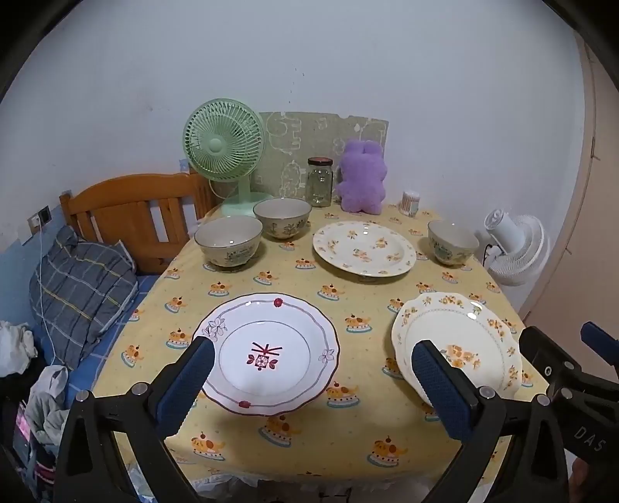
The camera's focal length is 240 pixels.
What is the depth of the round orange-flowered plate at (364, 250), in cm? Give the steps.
True size ~ 20.5 cm
Edge pixels: (312, 239), (416, 258)
Size in the image = sqrt((416 - 312)**2 + (258 - 239)**2) = 106 px
Distance from the camera = focal length * true size / size in the image = 240 * 20.5 / 106 = 46.4 cm
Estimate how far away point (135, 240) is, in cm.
82.3
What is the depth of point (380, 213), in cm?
66.6
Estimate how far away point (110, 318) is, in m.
0.62
